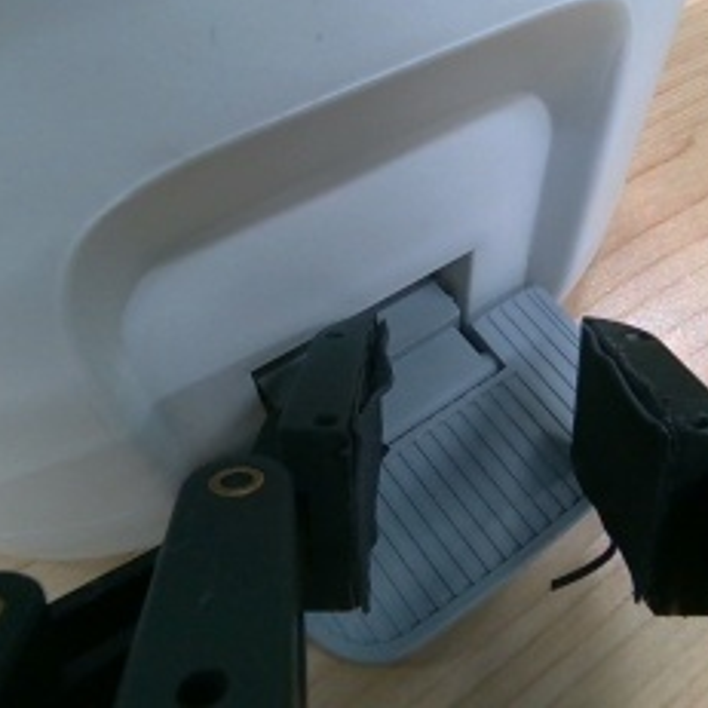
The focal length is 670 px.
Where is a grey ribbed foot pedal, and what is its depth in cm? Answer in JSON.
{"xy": [479, 494], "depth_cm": 9.5}
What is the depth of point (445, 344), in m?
0.108
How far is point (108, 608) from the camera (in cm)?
6.5
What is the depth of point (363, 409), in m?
0.078
